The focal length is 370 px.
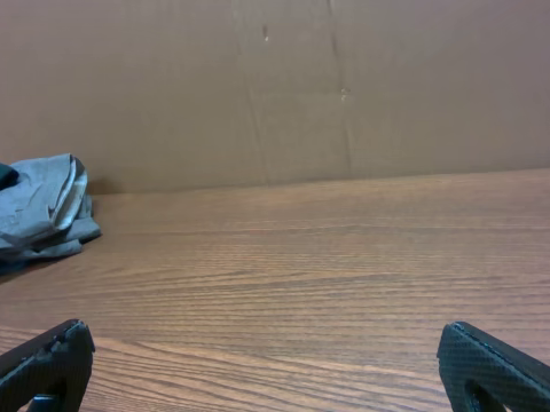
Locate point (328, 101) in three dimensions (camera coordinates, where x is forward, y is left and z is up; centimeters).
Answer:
(58.6, -8.4, 16.5)

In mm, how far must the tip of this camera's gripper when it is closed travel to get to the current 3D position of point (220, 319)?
300

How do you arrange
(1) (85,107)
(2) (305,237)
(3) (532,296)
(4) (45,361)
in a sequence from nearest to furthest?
(4) (45,361) → (3) (532,296) → (2) (305,237) → (1) (85,107)

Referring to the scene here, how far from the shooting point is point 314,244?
47.5cm

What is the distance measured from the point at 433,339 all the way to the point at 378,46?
15.95 inches

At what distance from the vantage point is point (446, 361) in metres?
0.093

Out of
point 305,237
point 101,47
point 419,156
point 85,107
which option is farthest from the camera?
point 85,107

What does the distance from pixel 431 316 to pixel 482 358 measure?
283mm

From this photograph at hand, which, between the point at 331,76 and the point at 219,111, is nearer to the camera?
the point at 331,76

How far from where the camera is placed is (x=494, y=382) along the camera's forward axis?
75mm

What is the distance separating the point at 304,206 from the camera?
0.573m

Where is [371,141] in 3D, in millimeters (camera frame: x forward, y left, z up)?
(600, -155, 104)

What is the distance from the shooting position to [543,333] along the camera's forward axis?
0.298 metres

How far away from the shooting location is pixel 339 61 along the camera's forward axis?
0.553 m

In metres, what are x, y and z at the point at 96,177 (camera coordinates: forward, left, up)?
(0.780, 0.380, 0.060)

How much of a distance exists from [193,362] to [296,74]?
43.6cm

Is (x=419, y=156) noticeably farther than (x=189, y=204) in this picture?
No

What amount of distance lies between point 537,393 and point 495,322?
0.298 metres

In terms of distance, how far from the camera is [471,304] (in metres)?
0.338

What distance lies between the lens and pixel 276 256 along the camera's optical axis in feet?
1.519

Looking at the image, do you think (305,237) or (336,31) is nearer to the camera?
(305,237)

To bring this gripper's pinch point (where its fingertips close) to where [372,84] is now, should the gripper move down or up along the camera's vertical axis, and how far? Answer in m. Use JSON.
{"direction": "up", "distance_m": 0.217}

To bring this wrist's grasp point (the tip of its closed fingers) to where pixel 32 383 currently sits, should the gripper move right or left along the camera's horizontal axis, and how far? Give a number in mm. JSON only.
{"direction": "left", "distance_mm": 44}

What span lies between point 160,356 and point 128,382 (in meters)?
0.035

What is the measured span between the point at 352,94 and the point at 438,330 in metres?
0.377

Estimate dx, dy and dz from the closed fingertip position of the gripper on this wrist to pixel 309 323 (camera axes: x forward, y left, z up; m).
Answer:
(0.258, -0.036, -0.077)

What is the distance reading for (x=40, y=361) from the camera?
0.073 m
